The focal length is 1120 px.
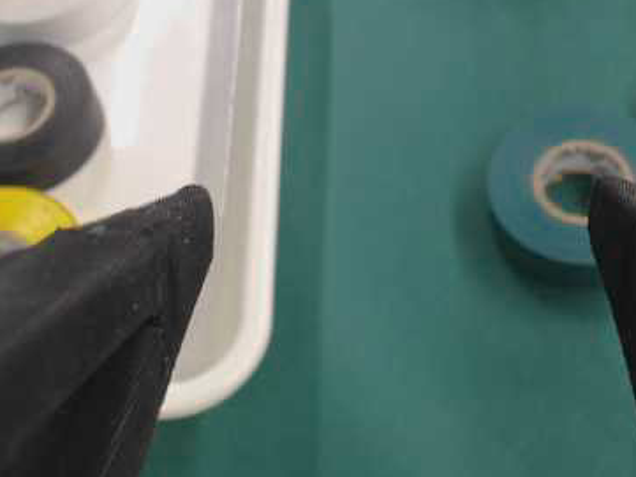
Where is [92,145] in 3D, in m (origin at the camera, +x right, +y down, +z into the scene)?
(-0.091, -0.038, 0.458)

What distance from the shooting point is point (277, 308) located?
1.369ft

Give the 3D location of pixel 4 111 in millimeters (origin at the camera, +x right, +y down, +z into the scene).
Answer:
(-132, -53, 476)

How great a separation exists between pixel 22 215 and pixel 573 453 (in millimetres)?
216

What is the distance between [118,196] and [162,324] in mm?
306

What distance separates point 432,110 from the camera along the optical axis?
458 millimetres

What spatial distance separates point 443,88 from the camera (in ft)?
1.518

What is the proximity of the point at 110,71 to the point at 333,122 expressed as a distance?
102mm

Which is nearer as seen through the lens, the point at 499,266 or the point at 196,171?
the point at 499,266

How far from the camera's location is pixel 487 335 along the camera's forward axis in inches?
15.88

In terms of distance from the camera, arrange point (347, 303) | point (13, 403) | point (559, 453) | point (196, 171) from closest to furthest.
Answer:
point (13, 403), point (559, 453), point (347, 303), point (196, 171)

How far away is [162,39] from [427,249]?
0.516ft

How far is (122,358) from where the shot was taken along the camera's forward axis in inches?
5.58

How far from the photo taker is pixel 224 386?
36.1 cm

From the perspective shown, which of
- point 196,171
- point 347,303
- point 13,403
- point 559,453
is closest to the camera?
point 13,403

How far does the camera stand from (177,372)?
0.407 m

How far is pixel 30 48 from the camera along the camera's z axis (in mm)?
468

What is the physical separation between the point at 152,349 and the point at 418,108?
325 mm

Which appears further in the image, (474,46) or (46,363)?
(474,46)

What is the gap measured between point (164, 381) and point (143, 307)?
1.8 centimetres

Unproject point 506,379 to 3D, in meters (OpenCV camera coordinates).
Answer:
(0.066, 0.049, 0.394)

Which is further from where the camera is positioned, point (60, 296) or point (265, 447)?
point (265, 447)

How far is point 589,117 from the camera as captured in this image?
1.404 feet
